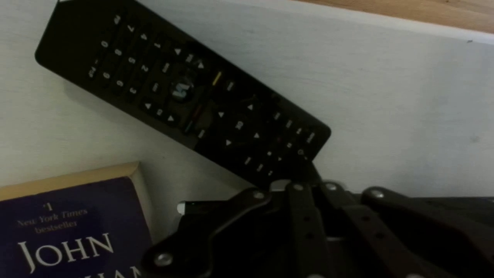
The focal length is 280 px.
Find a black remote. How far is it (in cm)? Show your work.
Position in the image: (112, 47)
Edges: (52, 13), (313, 159)
Size in pixels = √((313 − 52)² + (159 − 13)²) = 299 px
Actual size ≈ 15.9 cm
Distance from the camera = focal length × actual size ÷ size in pixels = 280 × 15.9 ÷ 299 = 14.9 cm
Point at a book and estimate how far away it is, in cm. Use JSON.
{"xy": [76, 216], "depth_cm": 16.9}
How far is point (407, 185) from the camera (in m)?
0.213
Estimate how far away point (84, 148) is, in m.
0.189
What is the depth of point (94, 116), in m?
0.183
